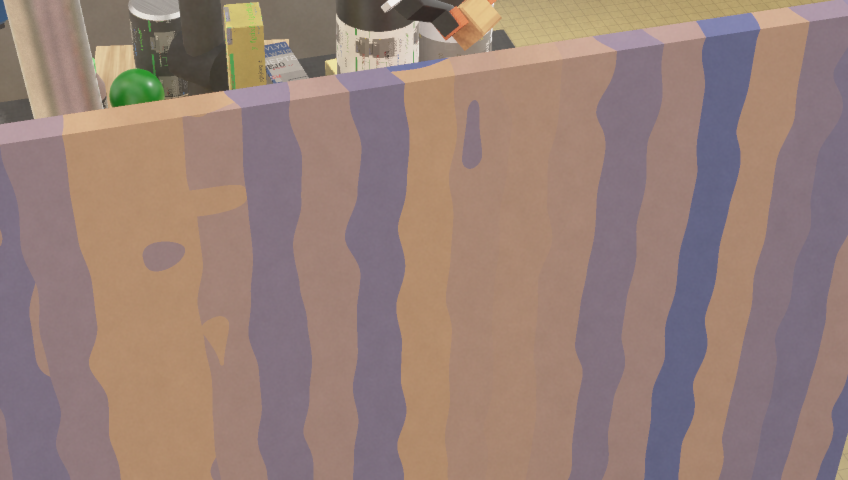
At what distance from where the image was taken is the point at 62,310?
36.46 inches

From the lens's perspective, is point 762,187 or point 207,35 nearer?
point 762,187

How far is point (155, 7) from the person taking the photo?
1.689 metres

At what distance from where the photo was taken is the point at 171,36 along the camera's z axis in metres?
1.690

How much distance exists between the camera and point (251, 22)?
1484 mm

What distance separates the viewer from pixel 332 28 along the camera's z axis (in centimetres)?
209.6

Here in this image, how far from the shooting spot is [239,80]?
151.4 cm

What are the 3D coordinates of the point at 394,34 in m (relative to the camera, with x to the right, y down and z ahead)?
(-0.030, -0.212, 1.578)

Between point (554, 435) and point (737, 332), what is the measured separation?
15.5cm

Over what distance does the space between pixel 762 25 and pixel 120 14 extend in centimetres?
120.4

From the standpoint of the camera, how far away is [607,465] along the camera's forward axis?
1.176 meters

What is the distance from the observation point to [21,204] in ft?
2.857

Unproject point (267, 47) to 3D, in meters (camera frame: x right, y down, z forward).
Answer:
(-0.179, -0.221, 1.751)

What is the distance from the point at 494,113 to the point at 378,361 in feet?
0.664

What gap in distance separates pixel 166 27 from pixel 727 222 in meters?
0.830

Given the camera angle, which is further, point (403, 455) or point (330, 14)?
point (330, 14)

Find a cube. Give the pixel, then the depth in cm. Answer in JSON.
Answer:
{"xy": [477, 22], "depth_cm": 120.3}

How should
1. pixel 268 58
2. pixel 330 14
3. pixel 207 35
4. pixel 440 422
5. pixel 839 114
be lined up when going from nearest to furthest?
pixel 839 114, pixel 440 422, pixel 207 35, pixel 268 58, pixel 330 14
